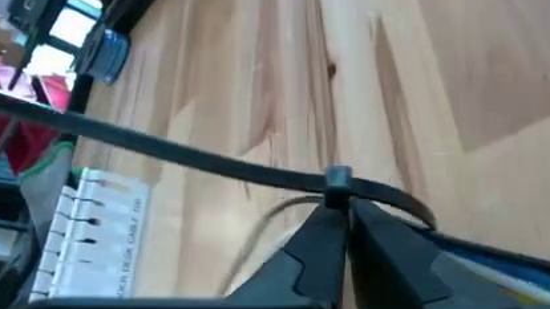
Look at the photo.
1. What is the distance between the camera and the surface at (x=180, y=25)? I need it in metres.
About 0.416 m
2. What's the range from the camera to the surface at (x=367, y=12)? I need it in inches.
About 7.8 in
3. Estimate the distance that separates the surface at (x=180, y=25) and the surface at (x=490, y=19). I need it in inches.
About 12.9 in
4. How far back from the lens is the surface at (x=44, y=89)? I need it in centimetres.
About 371.3 cm
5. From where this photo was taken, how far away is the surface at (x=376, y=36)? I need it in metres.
About 0.189 m
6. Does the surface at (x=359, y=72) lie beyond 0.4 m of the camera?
No
